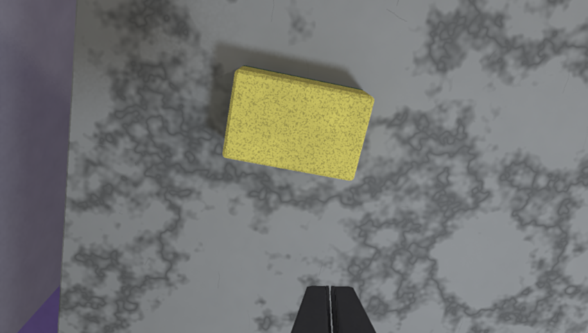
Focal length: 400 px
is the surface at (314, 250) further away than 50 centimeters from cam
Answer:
No.
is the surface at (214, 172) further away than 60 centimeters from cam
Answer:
No.
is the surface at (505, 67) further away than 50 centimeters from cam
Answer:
No.
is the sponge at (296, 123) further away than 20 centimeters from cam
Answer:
Yes.
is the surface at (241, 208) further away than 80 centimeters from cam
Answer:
No.
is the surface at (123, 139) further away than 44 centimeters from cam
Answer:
No.
